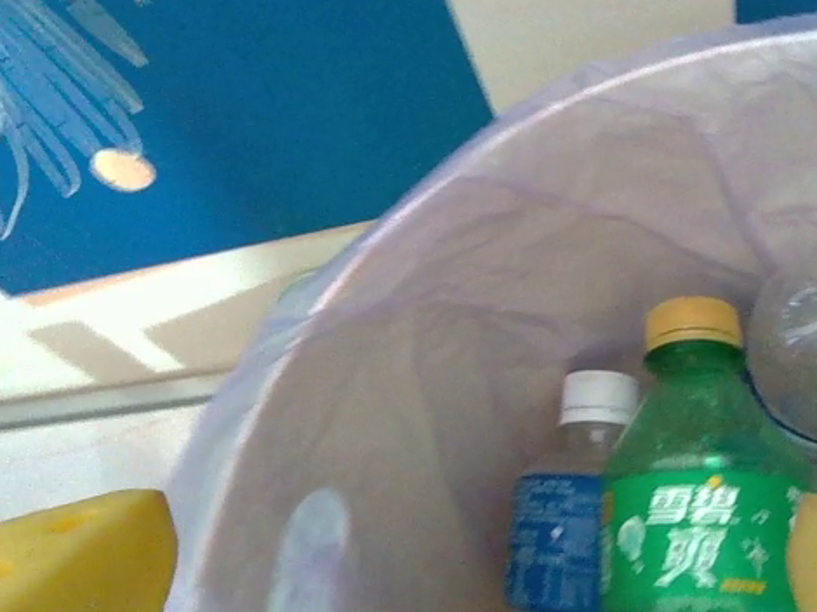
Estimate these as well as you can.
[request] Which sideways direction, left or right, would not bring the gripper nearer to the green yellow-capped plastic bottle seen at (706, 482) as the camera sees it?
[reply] left
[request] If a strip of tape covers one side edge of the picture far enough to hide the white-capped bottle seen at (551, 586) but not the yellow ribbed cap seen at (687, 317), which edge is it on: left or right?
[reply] left
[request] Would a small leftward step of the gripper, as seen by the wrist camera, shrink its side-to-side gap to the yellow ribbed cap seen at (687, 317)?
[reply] no
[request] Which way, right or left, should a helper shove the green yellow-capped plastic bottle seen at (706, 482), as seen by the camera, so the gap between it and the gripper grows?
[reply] right
